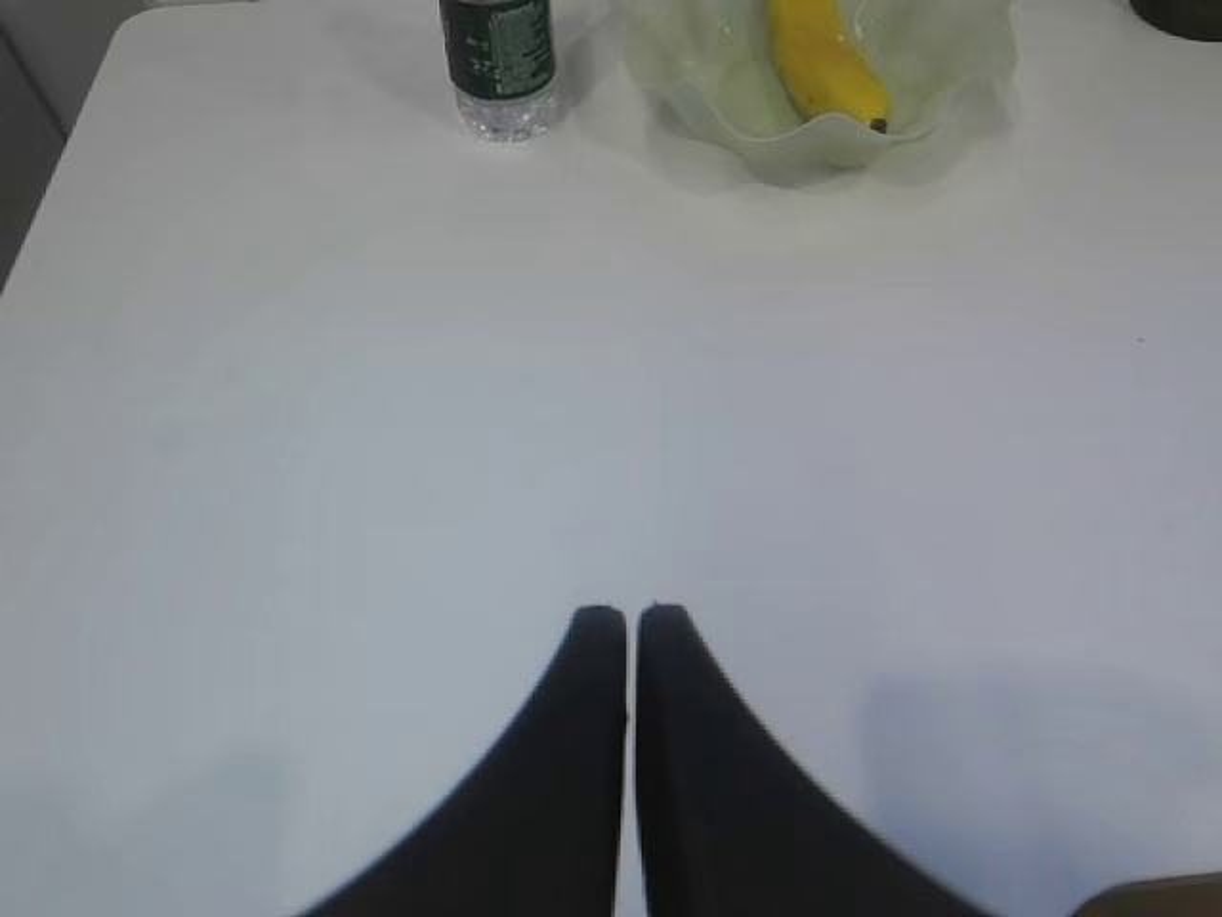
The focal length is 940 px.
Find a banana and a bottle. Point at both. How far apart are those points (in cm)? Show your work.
Banana: pixel (825, 67), depth ~ 49.7 cm
Bottle: pixel (499, 39), depth ~ 47.3 cm
Difference in the image plane ~ 16.9 cm
Depth difference = 49.7 - 47.3 = 2.4 cm
Total distance = sqrt(difference in the image plane**2 + depth difference**2) = sqrt(16.9**2 + 2.4**2) = 17.1 cm
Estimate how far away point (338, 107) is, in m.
0.550
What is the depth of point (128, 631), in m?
0.357
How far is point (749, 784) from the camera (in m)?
0.078
